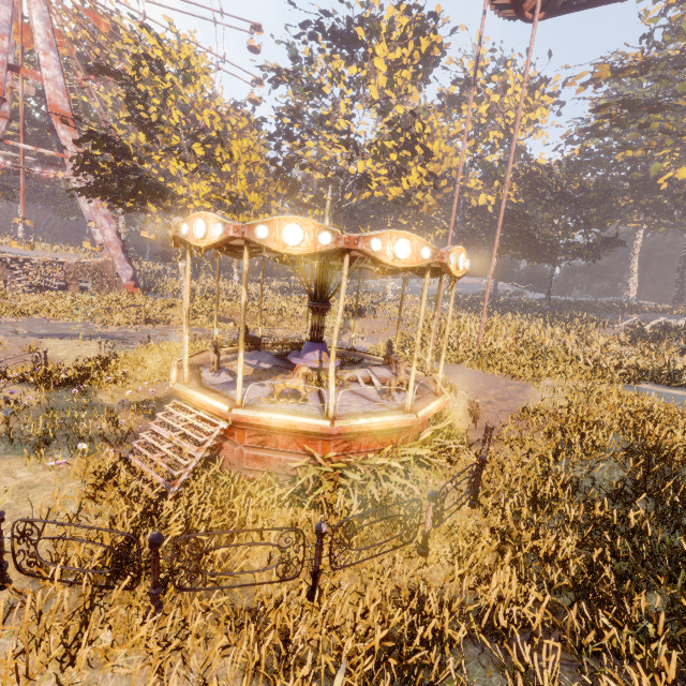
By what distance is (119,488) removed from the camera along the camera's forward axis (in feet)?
20.0

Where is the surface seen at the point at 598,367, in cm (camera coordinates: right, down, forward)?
(1080, 102, 1448)

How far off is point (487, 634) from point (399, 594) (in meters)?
1.20

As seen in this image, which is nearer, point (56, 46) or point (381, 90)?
point (56, 46)

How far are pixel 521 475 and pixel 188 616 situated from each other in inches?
276

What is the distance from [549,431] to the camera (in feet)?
31.0

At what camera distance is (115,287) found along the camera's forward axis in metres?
35.2

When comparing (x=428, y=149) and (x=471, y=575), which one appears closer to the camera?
(x=471, y=575)

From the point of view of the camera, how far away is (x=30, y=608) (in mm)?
3975

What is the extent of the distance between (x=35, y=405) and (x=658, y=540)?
1411 centimetres

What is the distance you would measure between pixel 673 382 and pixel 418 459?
12.9 meters

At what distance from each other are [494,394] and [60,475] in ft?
40.0

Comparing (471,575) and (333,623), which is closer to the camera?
(333,623)

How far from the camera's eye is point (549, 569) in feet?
17.5

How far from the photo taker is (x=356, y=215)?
58.5 metres

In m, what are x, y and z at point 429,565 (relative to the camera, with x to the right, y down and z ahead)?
(1.47, 3.79, 5.85)

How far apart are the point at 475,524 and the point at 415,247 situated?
567 centimetres

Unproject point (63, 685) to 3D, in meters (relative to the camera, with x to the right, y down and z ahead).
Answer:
(-2.77, 3.40, 3.40)

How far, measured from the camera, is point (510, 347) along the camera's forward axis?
17.3 m

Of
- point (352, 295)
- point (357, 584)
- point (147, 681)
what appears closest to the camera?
point (147, 681)

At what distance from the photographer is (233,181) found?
2633 cm

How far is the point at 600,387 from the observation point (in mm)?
11883

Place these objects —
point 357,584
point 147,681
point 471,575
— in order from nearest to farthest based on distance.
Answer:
point 147,681, point 357,584, point 471,575
